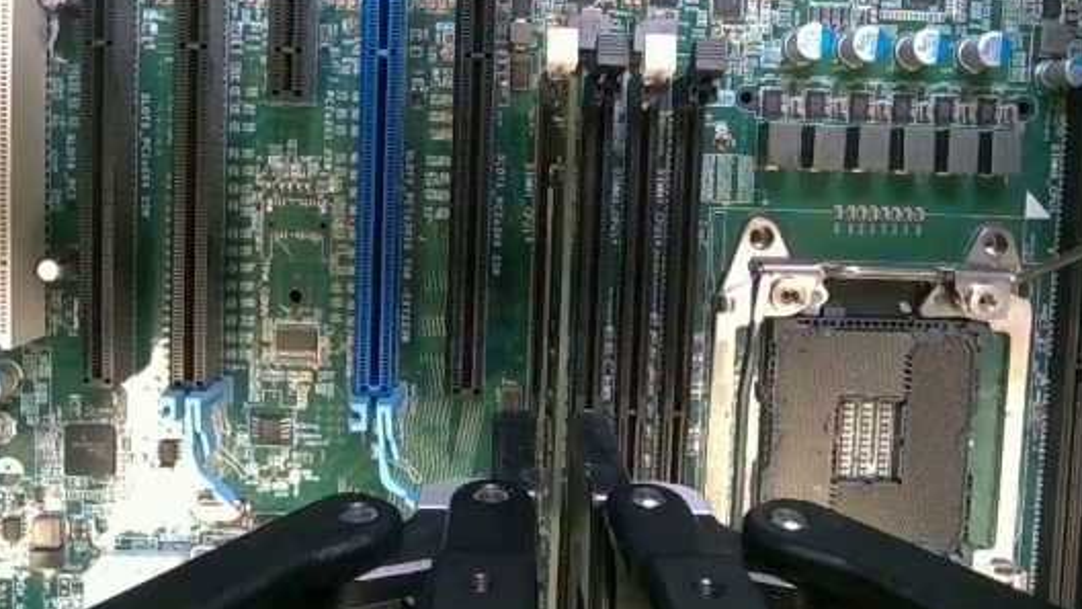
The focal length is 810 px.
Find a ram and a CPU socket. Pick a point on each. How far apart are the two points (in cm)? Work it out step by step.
Ram: at (564, 370), depth ≈ 18.3 cm
CPU socket: at (863, 429), depth ≈ 18.9 cm
Gap in the image plane ≈ 7.3 cm
Depth gap = 18.9 − 18.3 = 0.6 cm
Straight-line distance = √(gap in the image plane² + depth gap²) = √(7.3² + 0.6²) = 7.3 cm
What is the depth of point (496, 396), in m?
0.19
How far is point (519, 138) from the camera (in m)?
0.18
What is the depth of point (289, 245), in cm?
18.3
